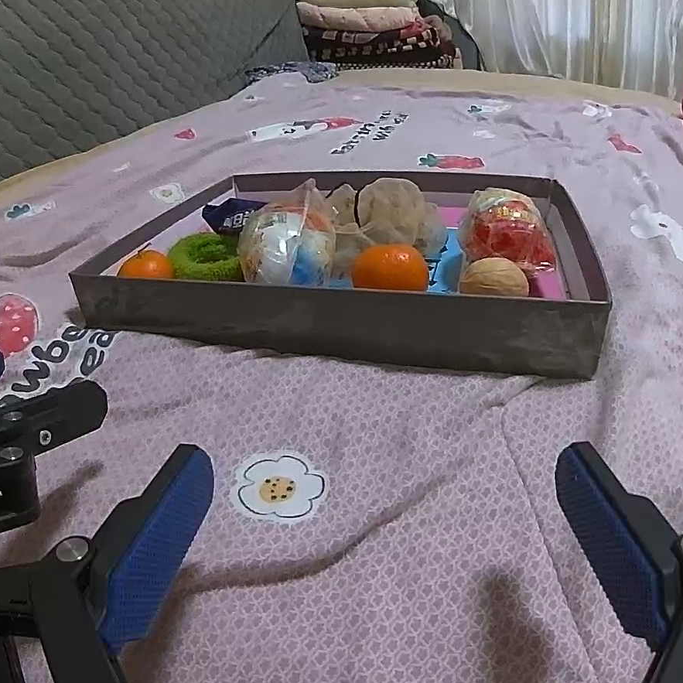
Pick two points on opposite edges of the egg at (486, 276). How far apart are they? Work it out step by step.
Physical size: about 3.2 cm
Endpoints: (460, 276), (525, 276)
Apparent size = 525 - 460 = 65 px
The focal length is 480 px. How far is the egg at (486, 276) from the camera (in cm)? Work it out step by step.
Distance = focal length * physical size / apparent size = 480 * 3.2 / 65 = 23.6 cm
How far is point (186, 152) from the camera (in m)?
0.612
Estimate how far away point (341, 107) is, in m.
0.826
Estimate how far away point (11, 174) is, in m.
0.623
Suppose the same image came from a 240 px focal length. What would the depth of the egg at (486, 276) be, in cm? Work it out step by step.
Distance = focal length * physical size / apparent size = 240 * 3.2 / 65 = 11.8 cm
